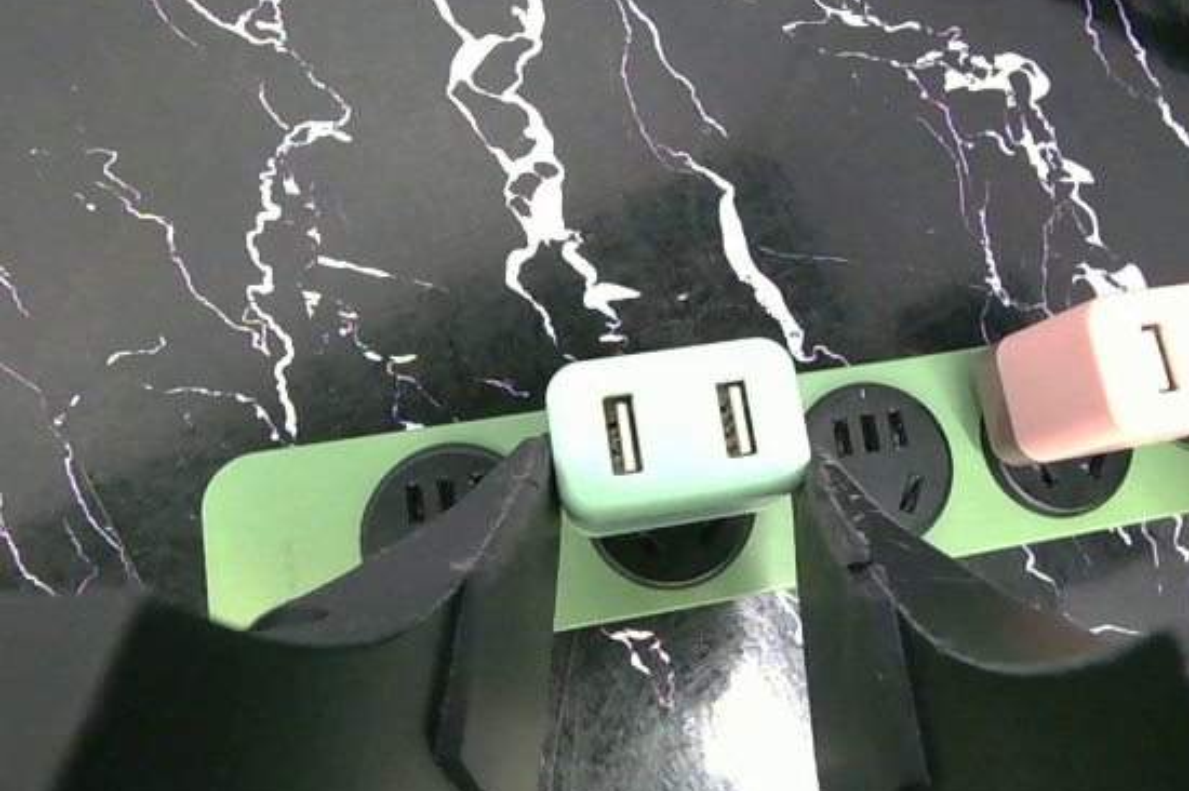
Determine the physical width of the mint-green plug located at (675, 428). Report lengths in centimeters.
Approximately 3 cm.
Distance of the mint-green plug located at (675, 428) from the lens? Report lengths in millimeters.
Approximately 133 mm.
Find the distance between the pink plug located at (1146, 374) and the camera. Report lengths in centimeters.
Approximately 14 cm.
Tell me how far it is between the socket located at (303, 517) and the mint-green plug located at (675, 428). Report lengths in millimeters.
Approximately 84 mm.
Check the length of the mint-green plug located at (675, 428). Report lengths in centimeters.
Approximately 4 cm.
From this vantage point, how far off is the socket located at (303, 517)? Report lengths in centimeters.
Approximately 17 cm.
